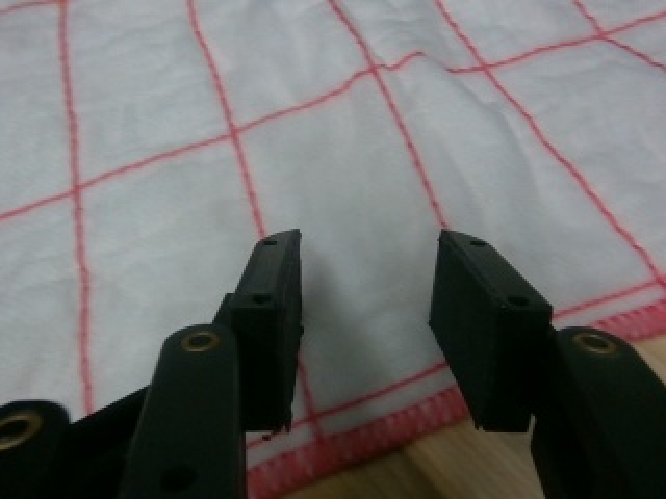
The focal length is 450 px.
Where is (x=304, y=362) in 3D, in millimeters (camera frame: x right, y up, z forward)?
(-8, -34, 135)

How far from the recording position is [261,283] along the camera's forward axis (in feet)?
0.252

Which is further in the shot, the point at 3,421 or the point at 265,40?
the point at 265,40

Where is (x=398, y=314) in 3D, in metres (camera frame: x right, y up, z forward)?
(0.020, -0.020, 0.140)

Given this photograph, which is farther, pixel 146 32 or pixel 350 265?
pixel 146 32

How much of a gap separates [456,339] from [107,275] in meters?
0.120

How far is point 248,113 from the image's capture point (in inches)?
7.08

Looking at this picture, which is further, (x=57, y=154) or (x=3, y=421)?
(x=57, y=154)

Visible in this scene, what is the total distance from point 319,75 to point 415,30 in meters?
0.048

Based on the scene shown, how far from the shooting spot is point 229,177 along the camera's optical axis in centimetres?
16.8

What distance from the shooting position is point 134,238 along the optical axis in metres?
0.158

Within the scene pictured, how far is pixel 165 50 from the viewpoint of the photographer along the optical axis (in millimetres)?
197

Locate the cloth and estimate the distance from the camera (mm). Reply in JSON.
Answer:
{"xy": [300, 134], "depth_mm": 173}

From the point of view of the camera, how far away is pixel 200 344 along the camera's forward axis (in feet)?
0.220

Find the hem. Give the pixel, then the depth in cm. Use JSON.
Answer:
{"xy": [383, 431], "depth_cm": 12.7}

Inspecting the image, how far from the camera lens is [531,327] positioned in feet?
0.232

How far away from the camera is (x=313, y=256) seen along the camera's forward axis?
15.2cm

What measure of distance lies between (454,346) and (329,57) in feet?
0.458

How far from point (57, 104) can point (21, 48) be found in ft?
0.140
